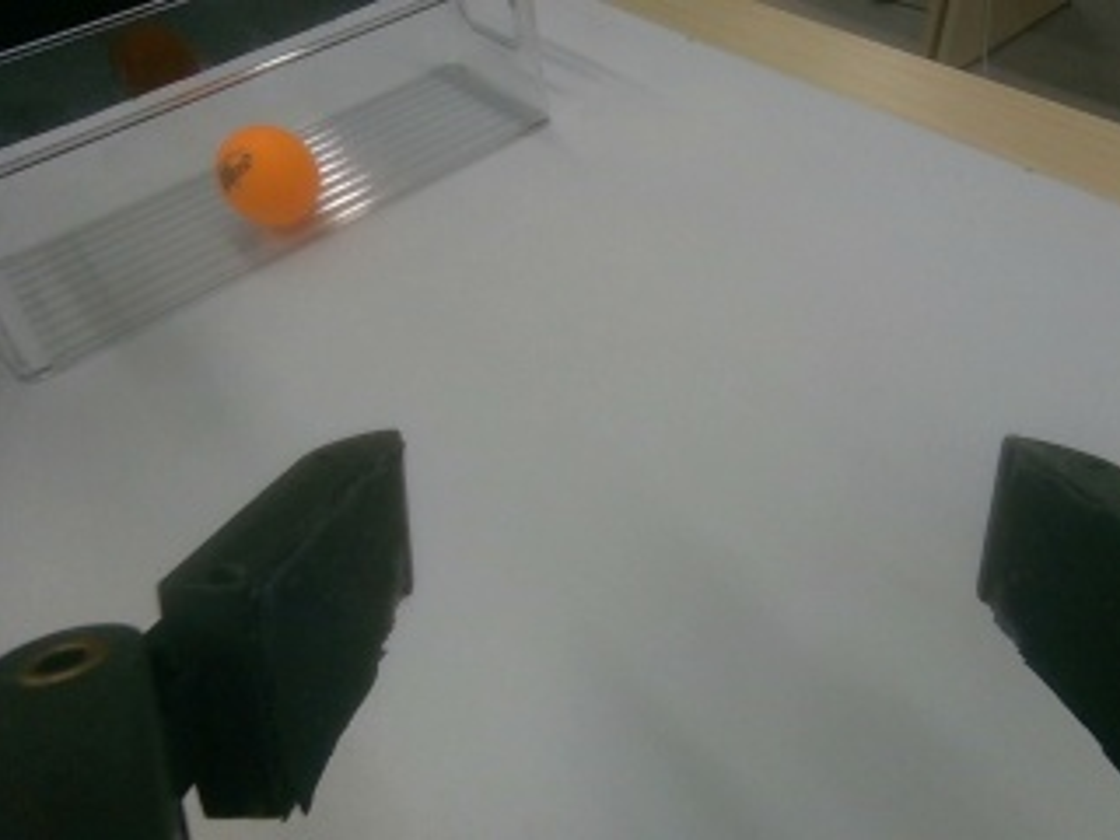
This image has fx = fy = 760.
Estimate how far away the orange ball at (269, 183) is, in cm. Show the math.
Real size: about 3.8 cm
Edges: (269, 127), (269, 225)
Apparent size = 225 - 127 = 98 px
Distance from the camera = focal length * real size / apparent size = 760 * 3.8 / 98 = 29.5 cm
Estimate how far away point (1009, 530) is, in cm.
9.0
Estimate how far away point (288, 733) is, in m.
0.066
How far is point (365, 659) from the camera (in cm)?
8.2
